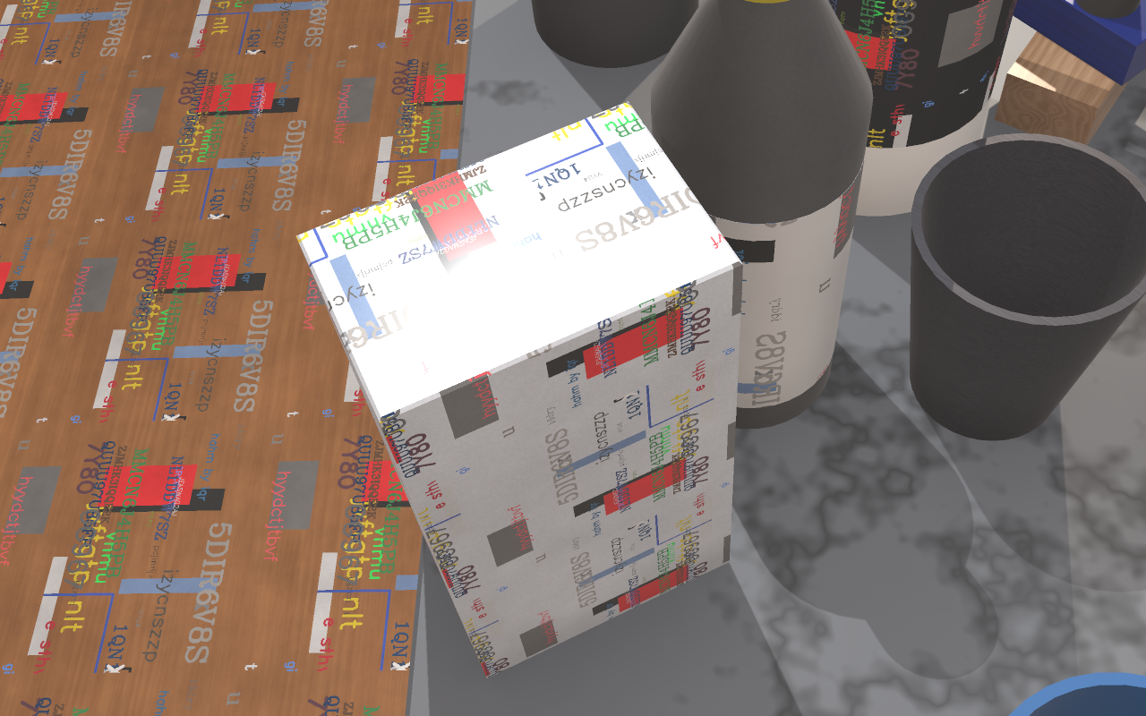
which of the box at <548, 376> and the cup at <1023, 259> does the camera see from farther away

the cup

which of the spot at <833, 166> and the spot at <650, 208> does the camera see from farther away

the spot at <833, 166>

which of the spot at <312, 191> and the spot at <456, 615> does the camera see from farther away

the spot at <312, 191>

which of the spot at <139, 165> and the spot at <602, 160> does the camera see from farther away

the spot at <139, 165>

camera to the spot at <809, 671> distance pls
Measure in centimeters.

~41.0 cm

How far is the box at <548, 376> located from the cup at <1023, 259>, in centimeters?

~22.7 cm

